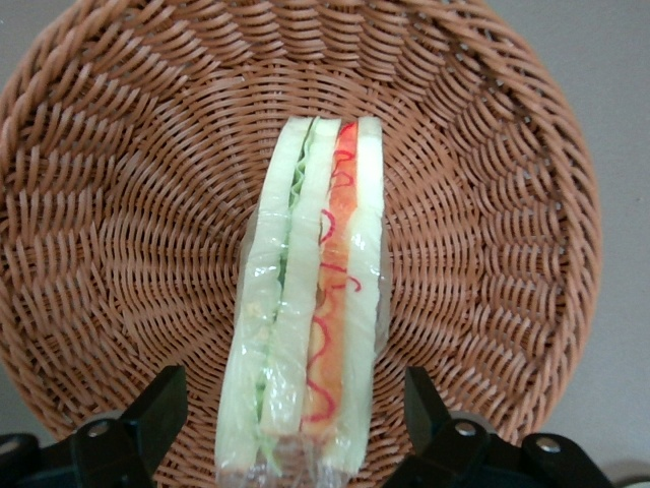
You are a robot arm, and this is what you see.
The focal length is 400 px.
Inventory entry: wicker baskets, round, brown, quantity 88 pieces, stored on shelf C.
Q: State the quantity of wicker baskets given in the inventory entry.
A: 88 pieces
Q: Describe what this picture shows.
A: A wrapped sandwich lies in a round brown wicker basket on a grey surface, with two black gripper fingers at the bottom edge.
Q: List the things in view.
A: A wicker basket, a wrapped sandwich, black gripper fingers and a grey surface.
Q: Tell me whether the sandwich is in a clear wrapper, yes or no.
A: Yes, it is.
Q: What distance separates the sandwich near (311, 306) from the camera? Report lengths in centimetres.
A: 13.7 centimeters
